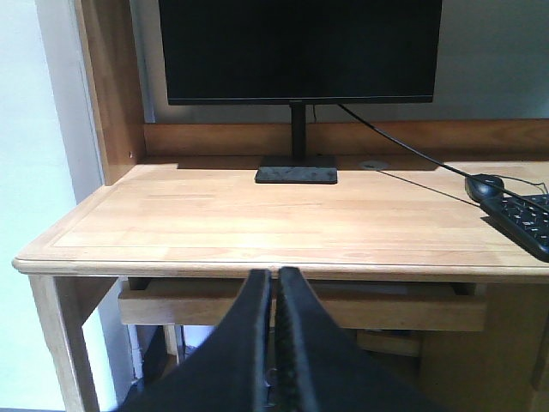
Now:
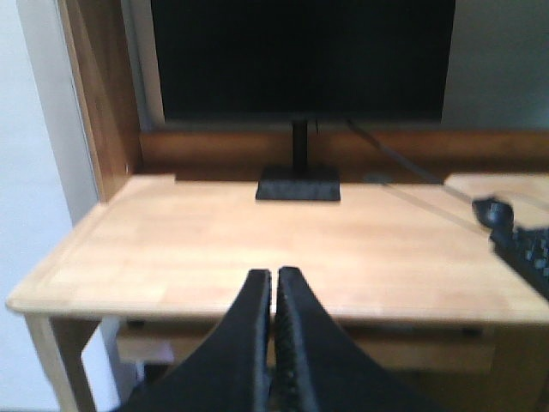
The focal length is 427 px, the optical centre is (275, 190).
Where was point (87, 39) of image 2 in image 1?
[97, 25]
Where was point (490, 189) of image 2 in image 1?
[482, 170]
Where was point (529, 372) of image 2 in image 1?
[524, 337]
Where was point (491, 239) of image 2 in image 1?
[482, 207]
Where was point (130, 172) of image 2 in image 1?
[134, 161]
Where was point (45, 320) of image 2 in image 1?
[50, 280]
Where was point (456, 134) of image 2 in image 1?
[450, 124]
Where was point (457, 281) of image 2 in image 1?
[449, 242]
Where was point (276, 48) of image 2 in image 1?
[275, 34]
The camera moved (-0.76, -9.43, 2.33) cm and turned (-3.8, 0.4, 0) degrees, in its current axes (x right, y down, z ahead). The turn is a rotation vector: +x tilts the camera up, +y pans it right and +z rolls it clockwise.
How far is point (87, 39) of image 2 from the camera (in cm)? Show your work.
In image 1: (97, 25)
Lens distortion: small
Corrected for the turn = (97, 25) rotated by (3.8, -0.4, 0) degrees = (88, -9)
Parallax in y = -9 - 39 = -48 px
Pixels from centre = -9 - 190 = -199 px
Depth = (focal length × move down - pixels from centre × move ahead) / parallax = (427 × (-9.43) - (-199) × 2.33) / (-48) = (-4026.61 - (-463.67)) / (-48) = -3562.94 / (-48) = 74.2 cm
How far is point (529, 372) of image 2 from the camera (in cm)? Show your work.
In image 1: (524, 337)
Lens distortion: small
Corrected for the turn = (524, 337) rotated by (3.8, -0.4, 0) degrees = (515, 305)
Parallax in y = 305 - 372 = -67 px
Pixels from centre = 305 - 190 = 115 px
Depth = (focal length × move down - pixels from centre × move ahead) / parallax = (427 × (-9.43) - 115 × 2.33) / (-67) = (-4026.61 - 267.95) / (-67) = -4294.56 / (-67) = 64.1 cm
